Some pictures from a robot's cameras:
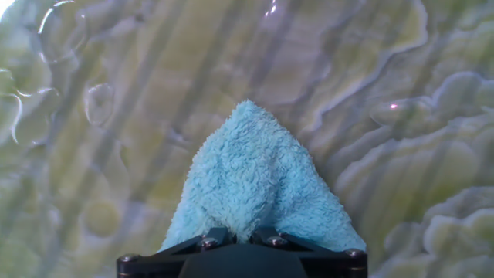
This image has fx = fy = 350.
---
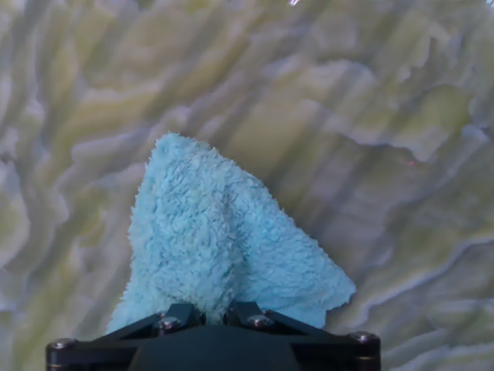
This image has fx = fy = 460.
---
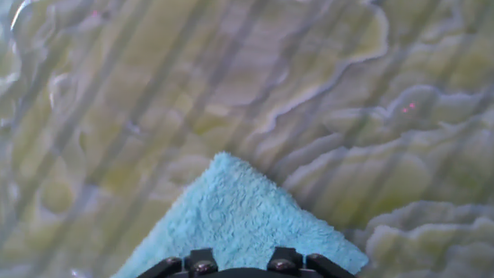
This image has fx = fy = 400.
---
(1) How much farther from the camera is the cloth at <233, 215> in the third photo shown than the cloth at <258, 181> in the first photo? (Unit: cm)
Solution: 13.6
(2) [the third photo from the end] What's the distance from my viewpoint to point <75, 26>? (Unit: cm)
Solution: 26.3
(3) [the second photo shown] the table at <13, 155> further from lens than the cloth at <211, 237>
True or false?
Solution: True.
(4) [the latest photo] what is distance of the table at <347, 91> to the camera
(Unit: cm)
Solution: 33.0
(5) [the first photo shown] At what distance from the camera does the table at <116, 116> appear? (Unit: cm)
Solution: 26.6
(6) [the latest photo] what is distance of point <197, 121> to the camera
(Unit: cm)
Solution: 33.0
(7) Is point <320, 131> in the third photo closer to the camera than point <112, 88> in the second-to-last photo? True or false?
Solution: False.
